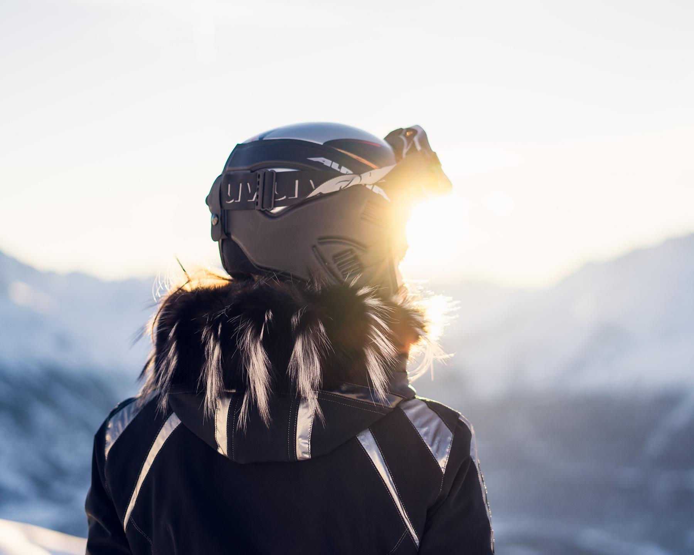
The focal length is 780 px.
The real-world width of the black ski helmet at (321, 202) is close to 9.2 inches.
Comparing how far the black ski jacket at (283, 456) and the black ski helmet at (321, 202) are from the camera, the farther is the black ski helmet.
The longest visible dimension of the black ski helmet at (321, 202) is 13.7 inches.
